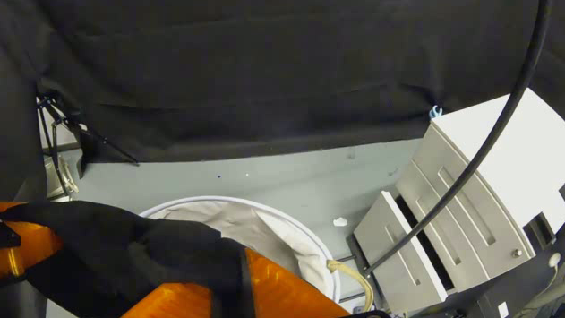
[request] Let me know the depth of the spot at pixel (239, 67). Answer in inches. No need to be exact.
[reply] About 33 inches from the camera.
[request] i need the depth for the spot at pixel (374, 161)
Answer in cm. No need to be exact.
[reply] Approximately 115 centimeters.
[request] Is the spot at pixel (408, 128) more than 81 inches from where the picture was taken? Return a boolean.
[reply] false
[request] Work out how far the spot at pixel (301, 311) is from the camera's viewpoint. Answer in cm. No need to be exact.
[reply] Maybe 9 centimeters.
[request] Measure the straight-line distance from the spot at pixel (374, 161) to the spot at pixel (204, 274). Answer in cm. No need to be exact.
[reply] My estimate is 111 centimeters.
